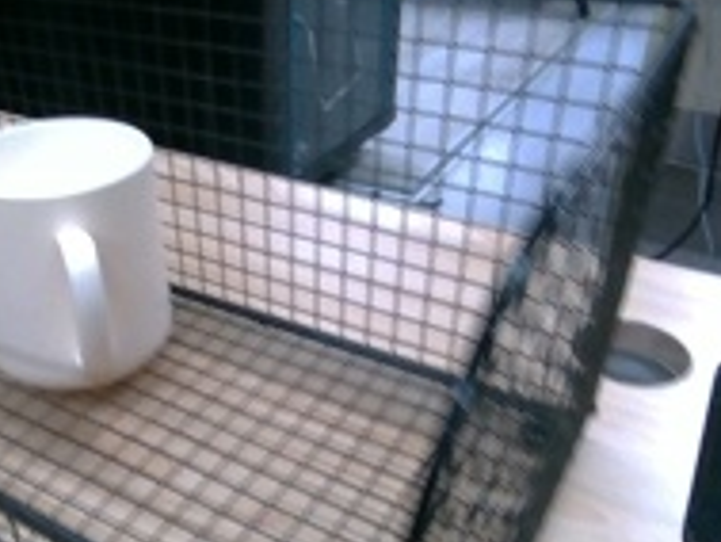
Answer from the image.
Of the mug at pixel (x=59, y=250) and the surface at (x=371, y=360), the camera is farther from the surface at (x=371, y=360).
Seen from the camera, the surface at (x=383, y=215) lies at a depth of 498 millimetres.
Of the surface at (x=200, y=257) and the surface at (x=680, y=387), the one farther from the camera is the surface at (x=200, y=257).
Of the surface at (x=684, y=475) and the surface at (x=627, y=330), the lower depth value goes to the surface at (x=684, y=475).
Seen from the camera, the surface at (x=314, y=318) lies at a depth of 403 millimetres.
